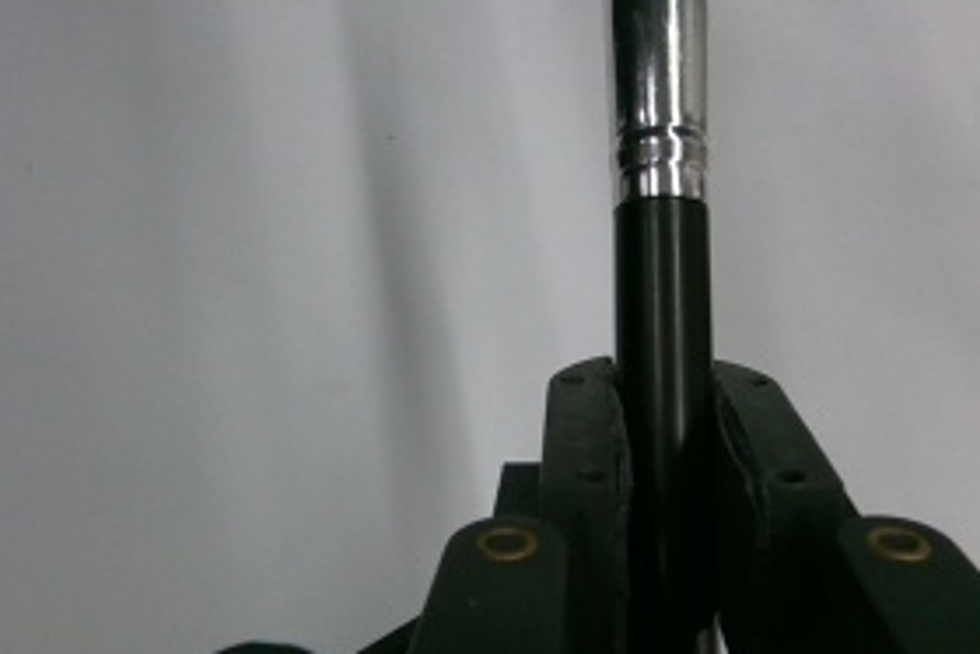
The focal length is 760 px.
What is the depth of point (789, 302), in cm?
21.6
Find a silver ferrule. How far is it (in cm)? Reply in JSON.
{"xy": [659, 19], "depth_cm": 8.3}
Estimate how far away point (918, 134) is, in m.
0.25
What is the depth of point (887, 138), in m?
0.24
